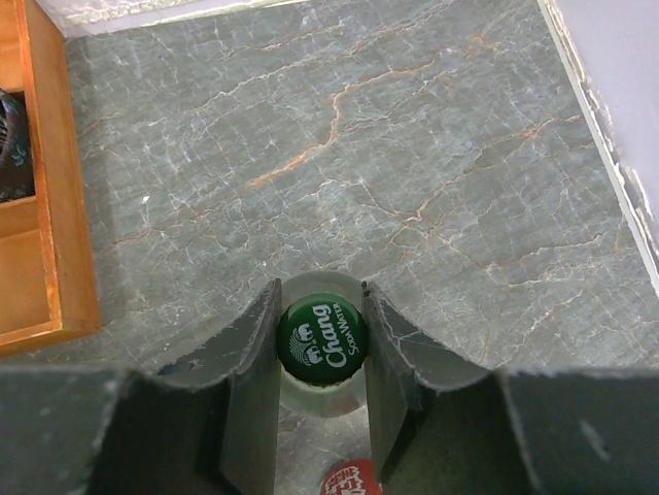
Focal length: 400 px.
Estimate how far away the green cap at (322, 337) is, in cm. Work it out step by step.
Actual span ≈ 2.5 cm
Opposite edges: (322, 294), (322, 385)
Span in pixels = 385 - 294 = 91 px
Depth = focal length · actual span / span in pixels = 400 · 2.5 / 91 = 11.0 cm
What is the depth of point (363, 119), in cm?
33.1
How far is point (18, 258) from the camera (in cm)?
29.3
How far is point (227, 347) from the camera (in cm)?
8.7
